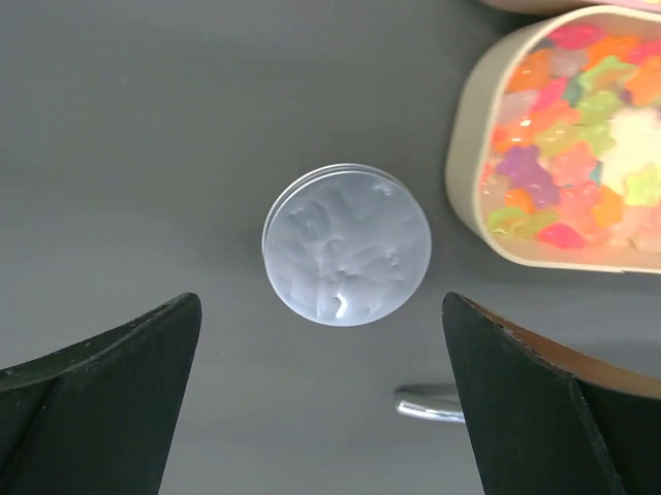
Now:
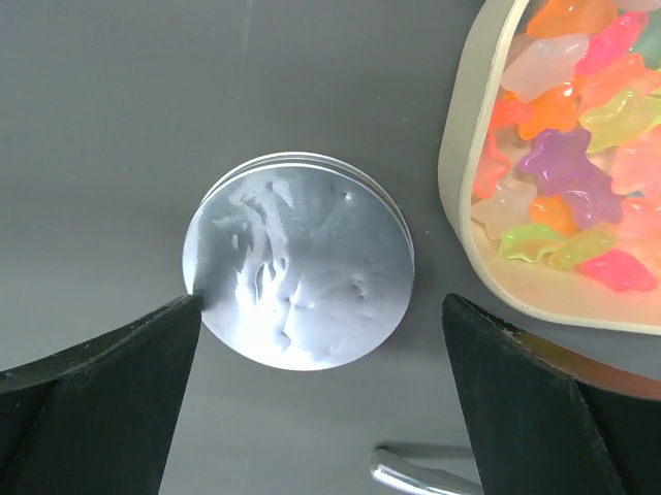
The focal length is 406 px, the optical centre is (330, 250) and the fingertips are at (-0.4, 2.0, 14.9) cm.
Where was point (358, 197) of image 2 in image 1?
[391, 192]
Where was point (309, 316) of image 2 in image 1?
[355, 283]
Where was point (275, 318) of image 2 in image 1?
[330, 286]
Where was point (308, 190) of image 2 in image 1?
[355, 189]
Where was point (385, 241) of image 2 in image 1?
[410, 223]
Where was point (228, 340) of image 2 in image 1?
[296, 306]
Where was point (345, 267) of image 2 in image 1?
[382, 244]
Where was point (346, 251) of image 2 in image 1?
[383, 232]
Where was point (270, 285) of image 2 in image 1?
[327, 260]
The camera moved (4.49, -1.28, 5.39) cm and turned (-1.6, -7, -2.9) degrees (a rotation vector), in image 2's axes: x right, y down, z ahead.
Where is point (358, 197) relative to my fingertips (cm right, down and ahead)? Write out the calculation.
In image 1: (391, 192)
Lens distortion: small
Without the rotation = (391, 192) rotated by (1.6, 7, 2.9) degrees = (447, 183)
Parallax in x = 447 − 358 = 89 px
Pixels from centre = 447 − 330 = 117 px
Depth = (focal length × move right − pixels from centre × move ahead) / parallax = (406 × 4.49 − 117 × 5.39) / 89 = (1822.94 − 630.63) / 89 = 1192.31 / 89 = 13.4 cm
Right of the camera = (x − centre x) × depth / focal length = (358 − 330) × 13.4 / 406 = 0.9 cm
Down from the camera = (y − centre y) × depth / focal length = (197 − 250) × 13.4 / 406 = -1.7 cm
From the fingertips = (right, down, depth) − fingertips = (0.9, -1.7, 13.4) − (-0.4, 2.0, 14.9) = (1.3, -3.7, -1.5) cm
Would the fingertips close on that exact spot? no
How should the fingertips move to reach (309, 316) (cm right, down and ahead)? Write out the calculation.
In image 1: (355, 283)
Lens distortion: small
Without the rotation = (355, 283) rotated by (1.6, 7, 2.9) degrees = (404, 275)
Parallax in x = 404 − 309 = 95 px
Pixels from centre = 404 − 330 = 74 px
Depth = (focal length × move right − pixels from centre × move ahead) / parallax = (406 × 4.49 − 74 × 5.39) / 95 = (1822.94 − 398.86) / 95 = 1424.08 / 95 = 15.0 cm
Right of the camera = (x − centre x) × depth / focal length = (309 − 330) × 15.0 / 406 = -0.8 cm
Down from the camera = (y − centre y) × depth / focal length = (316 − 250) × 15.0 / 406 = 2.4 cm
From the fingertips = (right, down, depth) − fingertips = (-0.8, 2.4, 15.0) − (-0.4, 2.0, 14.9) = (-0.4, 0.4, 0.1) cm
Would the fingertips close on that exact spot? yes
